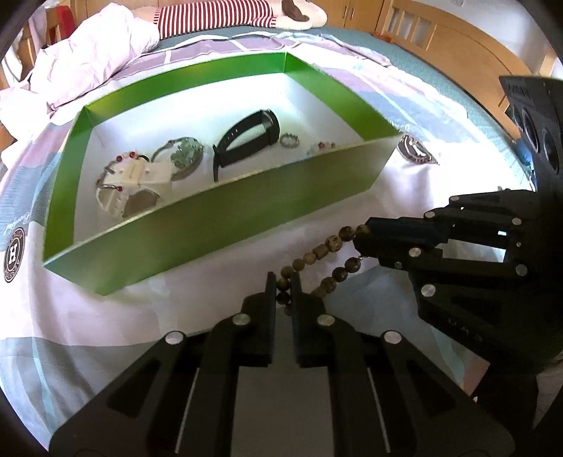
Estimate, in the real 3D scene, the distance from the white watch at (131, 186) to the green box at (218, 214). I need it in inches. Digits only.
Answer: 2.6
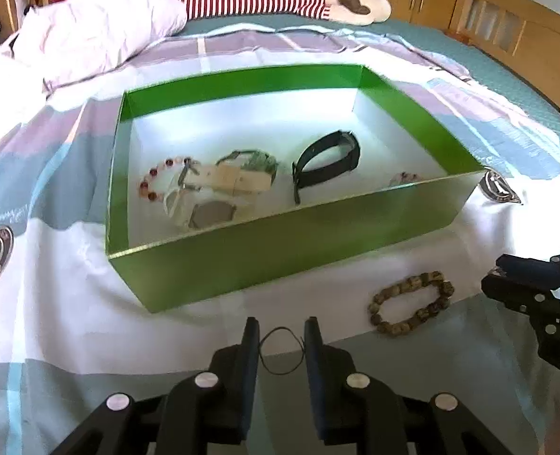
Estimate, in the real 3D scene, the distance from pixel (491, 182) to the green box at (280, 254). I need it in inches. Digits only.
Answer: 11.8
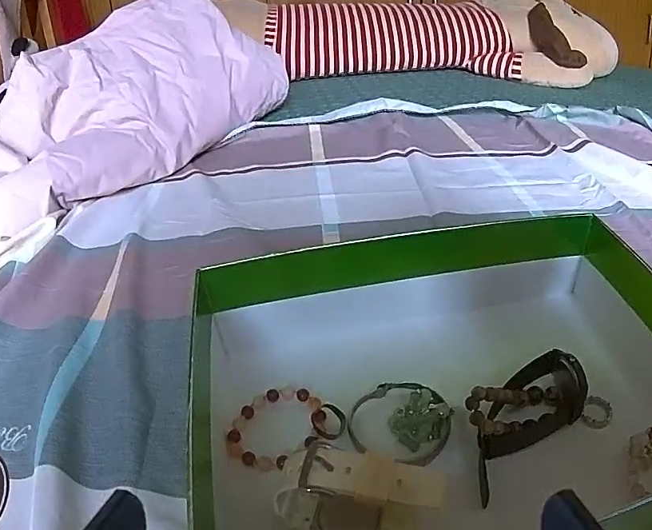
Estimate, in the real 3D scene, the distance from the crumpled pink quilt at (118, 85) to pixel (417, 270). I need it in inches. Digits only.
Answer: 18.8
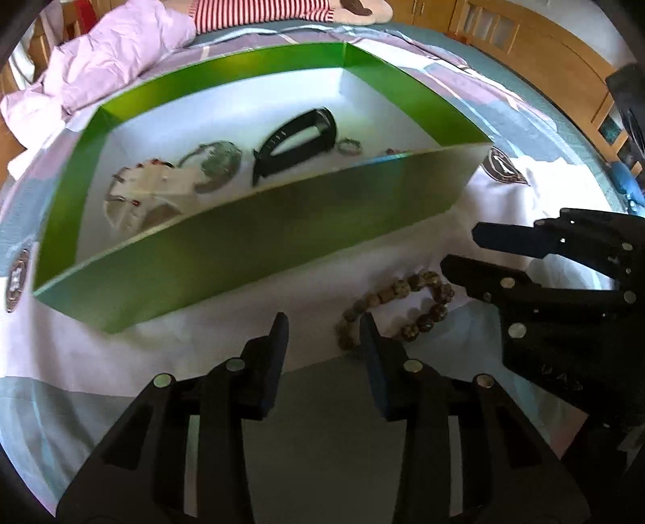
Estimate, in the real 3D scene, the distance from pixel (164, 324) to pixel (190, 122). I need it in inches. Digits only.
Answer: 7.9
